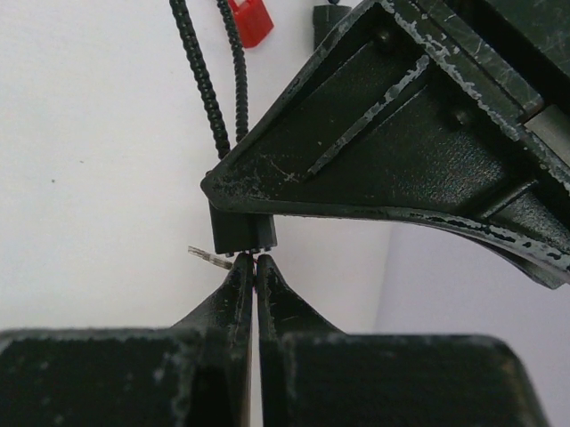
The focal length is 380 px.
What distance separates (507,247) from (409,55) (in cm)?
5.6

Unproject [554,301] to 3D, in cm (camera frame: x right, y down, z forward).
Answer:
(39.0, 12.7, 58.2)

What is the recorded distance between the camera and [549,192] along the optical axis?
92mm

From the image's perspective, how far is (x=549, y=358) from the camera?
58.8 centimetres

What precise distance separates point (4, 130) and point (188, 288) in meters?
0.196

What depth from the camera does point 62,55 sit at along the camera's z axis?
23.0 centimetres

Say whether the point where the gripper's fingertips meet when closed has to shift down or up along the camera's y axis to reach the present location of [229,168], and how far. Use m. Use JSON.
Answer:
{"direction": "up", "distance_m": 0.033}

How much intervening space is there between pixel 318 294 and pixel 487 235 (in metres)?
0.460

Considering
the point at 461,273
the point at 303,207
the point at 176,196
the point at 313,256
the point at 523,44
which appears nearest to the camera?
the point at 523,44

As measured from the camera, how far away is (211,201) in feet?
0.430

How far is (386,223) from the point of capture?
0.691m

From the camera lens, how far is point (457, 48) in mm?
93

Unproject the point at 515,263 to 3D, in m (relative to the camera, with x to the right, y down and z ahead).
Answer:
(0.082, 0.018, 0.142)

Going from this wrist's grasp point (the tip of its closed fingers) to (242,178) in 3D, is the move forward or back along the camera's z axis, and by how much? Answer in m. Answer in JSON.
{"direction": "back", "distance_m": 0.023}

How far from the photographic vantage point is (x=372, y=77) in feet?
0.367

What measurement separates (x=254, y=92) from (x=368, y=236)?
0.353 metres

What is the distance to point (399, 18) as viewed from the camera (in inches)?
3.82

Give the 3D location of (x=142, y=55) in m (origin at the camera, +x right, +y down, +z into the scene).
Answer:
(-0.105, -0.116, 0.272)

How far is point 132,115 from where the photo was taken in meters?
0.275

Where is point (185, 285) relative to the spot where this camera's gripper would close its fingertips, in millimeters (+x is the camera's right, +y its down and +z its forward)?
(-79, 47, 196)

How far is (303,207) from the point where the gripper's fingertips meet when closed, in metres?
0.039

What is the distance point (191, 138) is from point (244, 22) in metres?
0.110

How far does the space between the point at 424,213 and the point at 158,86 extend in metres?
0.247

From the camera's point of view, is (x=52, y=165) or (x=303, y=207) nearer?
(x=303, y=207)

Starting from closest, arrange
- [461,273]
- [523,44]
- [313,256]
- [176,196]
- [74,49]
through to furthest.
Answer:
1. [523,44]
2. [74,49]
3. [176,196]
4. [313,256]
5. [461,273]

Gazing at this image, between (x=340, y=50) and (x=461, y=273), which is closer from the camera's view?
(x=340, y=50)

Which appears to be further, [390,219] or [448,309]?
[448,309]
